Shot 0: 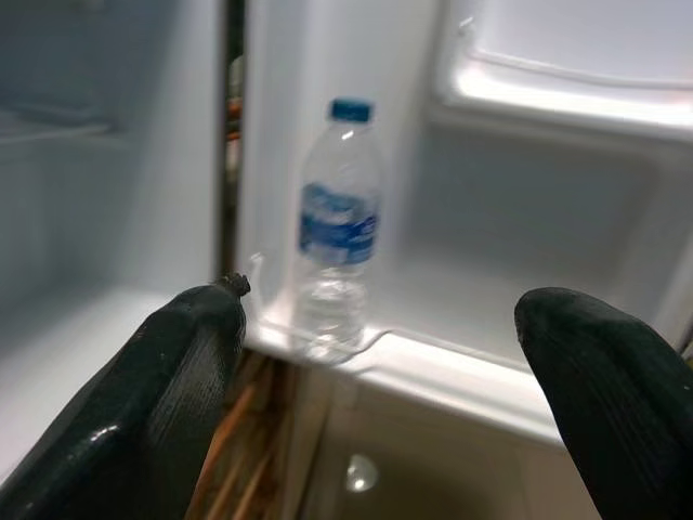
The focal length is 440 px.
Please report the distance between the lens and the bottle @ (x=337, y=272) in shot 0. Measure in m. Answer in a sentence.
Relative to the camera, the bottle @ (x=337, y=272) in shot 0 sits at a depth of 0.370 m.
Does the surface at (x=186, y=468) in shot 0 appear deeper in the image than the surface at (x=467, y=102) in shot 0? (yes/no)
no
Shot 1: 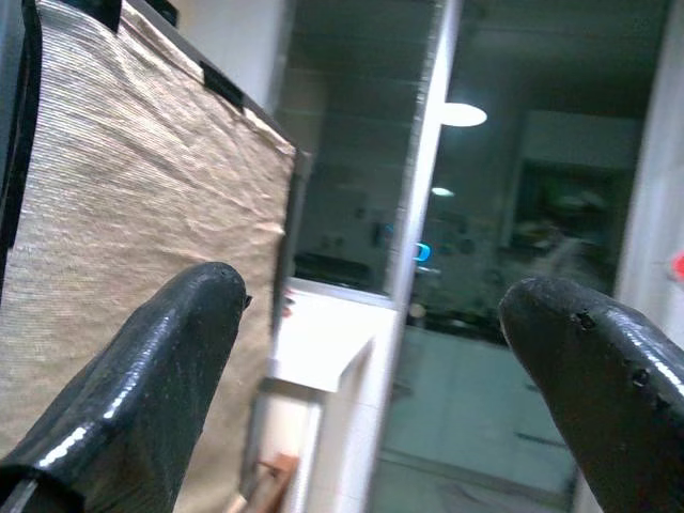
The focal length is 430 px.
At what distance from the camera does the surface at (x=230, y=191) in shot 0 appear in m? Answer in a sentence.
From the lens, the surface at (x=230, y=191) in shot 0 is about 0.413 m away.
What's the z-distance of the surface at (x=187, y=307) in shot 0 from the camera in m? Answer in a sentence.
The camera sees the surface at (x=187, y=307) in shot 0 at a depth of 0.079 m.
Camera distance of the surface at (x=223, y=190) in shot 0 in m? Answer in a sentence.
Judging by eye, the surface at (x=223, y=190) in shot 0 is 0.413 m from the camera.
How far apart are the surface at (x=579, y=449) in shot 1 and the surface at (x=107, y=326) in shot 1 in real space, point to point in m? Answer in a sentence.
The actual distance between the surface at (x=579, y=449) in shot 1 and the surface at (x=107, y=326) in shot 1 is close to 0.271 m.
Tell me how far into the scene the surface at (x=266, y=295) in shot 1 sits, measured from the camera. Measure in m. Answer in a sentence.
The camera's distance to the surface at (x=266, y=295) in shot 1 comes out to 0.526 m.
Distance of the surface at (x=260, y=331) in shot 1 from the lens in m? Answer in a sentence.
The camera depth at the surface at (x=260, y=331) in shot 1 is 0.529 m.
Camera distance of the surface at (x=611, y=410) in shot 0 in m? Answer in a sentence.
Judging by eye, the surface at (x=611, y=410) in shot 0 is 0.070 m from the camera.
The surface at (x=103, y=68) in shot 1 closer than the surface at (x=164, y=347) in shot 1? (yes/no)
no
